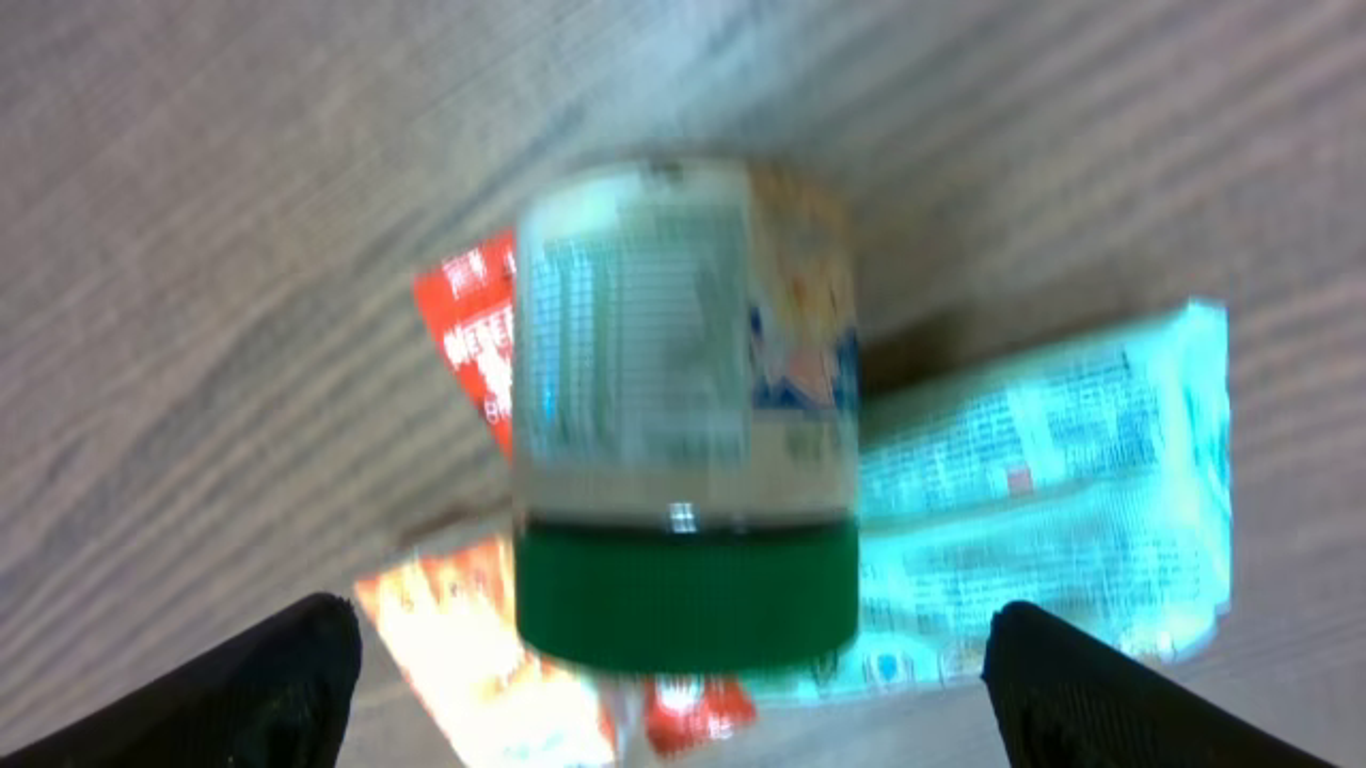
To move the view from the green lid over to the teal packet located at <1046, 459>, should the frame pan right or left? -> right
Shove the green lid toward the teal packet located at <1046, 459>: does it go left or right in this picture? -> right
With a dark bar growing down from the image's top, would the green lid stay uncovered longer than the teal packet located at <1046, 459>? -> yes
